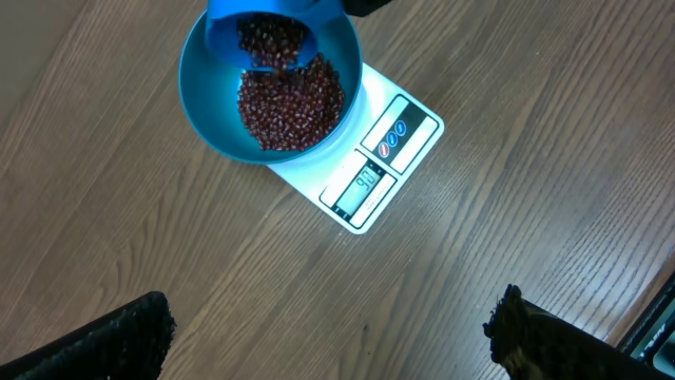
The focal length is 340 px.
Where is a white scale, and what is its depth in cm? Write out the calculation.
Location: (350, 175)
Opposite edges: (314, 203), (403, 90)
Size in pixels = √((403 - 314)² + (203 - 90)²) = 144 px
Physical size ≈ 15.1 cm
Depth = focal length · physical size / size in pixels = 340 · 15.1 / 144 = 35.7 cm
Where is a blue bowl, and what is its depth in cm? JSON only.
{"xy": [209, 79], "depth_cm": 33.6}
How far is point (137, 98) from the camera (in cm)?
43.0
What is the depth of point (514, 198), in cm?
35.6
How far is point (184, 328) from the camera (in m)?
0.40
